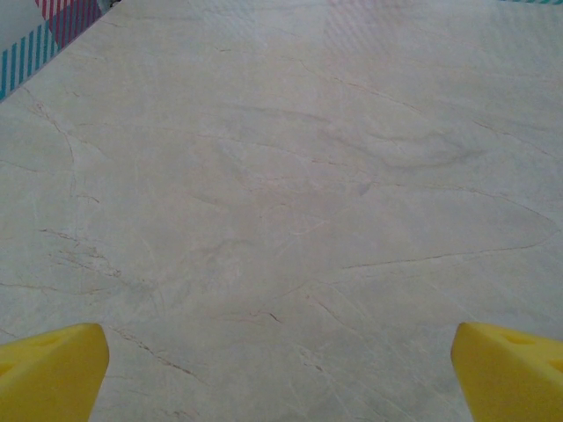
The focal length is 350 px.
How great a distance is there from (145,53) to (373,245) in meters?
0.24

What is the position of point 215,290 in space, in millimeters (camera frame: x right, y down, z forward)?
(-28, 36, 158)

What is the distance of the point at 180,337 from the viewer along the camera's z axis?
14.5 centimetres

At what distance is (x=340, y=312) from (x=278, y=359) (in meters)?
0.03

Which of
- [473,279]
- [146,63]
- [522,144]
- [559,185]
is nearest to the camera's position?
[473,279]

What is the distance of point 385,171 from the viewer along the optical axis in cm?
20.3

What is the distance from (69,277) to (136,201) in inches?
1.98

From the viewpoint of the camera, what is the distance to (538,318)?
0.15 meters

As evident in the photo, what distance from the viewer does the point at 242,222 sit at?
0.591ft

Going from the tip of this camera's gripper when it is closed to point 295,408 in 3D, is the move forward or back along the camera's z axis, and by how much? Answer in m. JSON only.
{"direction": "forward", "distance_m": 0.036}

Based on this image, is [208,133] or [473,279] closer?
[473,279]

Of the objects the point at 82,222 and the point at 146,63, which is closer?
the point at 82,222

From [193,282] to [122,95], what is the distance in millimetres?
164

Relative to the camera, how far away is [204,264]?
0.17 metres

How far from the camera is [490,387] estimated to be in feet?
0.26

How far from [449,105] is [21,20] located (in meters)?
0.39

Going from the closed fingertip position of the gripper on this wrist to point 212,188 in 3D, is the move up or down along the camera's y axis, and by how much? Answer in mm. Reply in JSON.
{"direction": "up", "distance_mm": 48}

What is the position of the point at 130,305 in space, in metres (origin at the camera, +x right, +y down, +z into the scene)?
(-0.065, 0.042, 0.153)

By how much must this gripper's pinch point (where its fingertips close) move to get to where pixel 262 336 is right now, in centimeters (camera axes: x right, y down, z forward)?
(-0.7, 1.7, 5.2)

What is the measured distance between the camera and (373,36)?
30.3 cm

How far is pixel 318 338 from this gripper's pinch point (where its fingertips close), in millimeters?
57

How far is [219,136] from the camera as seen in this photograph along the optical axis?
0.22 m

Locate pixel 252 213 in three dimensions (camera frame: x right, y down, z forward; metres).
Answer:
(-0.013, 0.000, 0.184)

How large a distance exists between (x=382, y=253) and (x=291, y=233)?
1.80 inches

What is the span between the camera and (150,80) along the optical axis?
0.26 m

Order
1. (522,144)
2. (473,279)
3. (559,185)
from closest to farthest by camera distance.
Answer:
(473,279), (559,185), (522,144)

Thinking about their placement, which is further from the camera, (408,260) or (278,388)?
(408,260)
